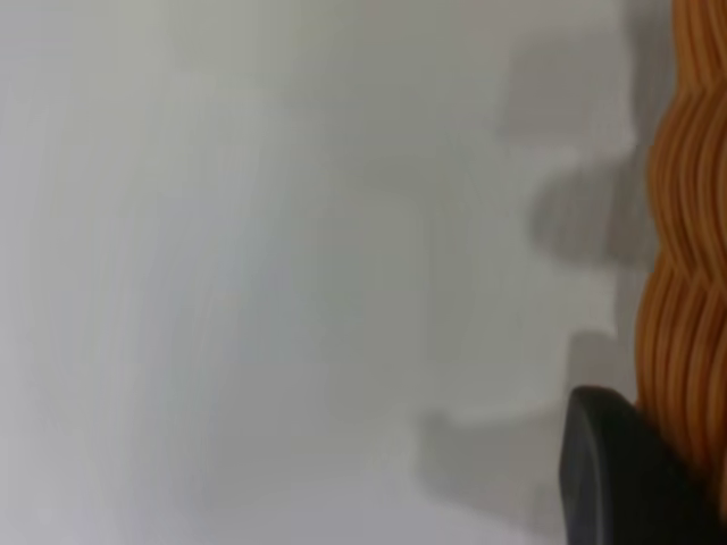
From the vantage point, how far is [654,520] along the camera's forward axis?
0.09m

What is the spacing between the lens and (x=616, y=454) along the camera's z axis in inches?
3.98

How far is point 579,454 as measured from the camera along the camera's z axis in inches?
4.55

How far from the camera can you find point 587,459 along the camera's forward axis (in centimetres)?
10.8
